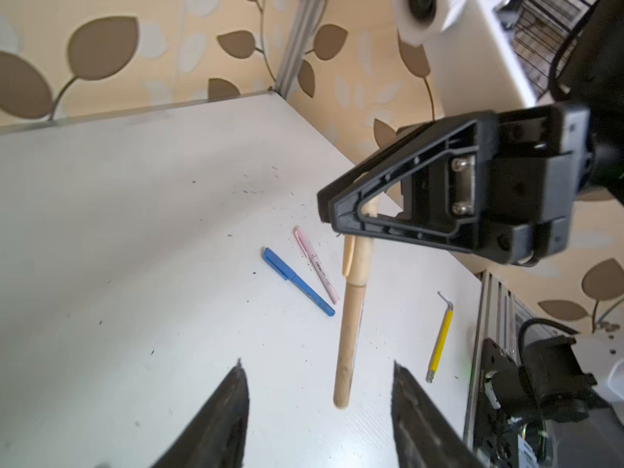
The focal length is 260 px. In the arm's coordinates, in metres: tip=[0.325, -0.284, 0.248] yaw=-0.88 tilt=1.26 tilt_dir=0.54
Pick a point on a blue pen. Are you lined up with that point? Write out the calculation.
Blue pen: at (286, 272)
Where the gripper would land if it went straight down: (215, 458)
Offset right in the image ≈ 0.046 m
Offset up in the image ≈ 0.202 m
Image right, in the arm's axes = (cos(yaw), sin(yaw)) = (cos(-0.88), sin(-0.88)) = (0.637, -0.771)
Image up, in the arm's axes = (-sin(yaw), cos(yaw)) = (0.771, 0.637)
Move = offset right × image right + offset up × image up = 0.046 × (0.637, -0.771) + 0.202 × (0.771, 0.637) = (0.185, 0.093) m
Goal = tip + move = (0.325, -0.284) + (0.185, 0.093) = (0.510, -0.191) m
Distance to move = √(0.185² + 0.093²) = 0.207 m
Lined up (within 0.02 m)? 0.207 ≥ 0.02, so no
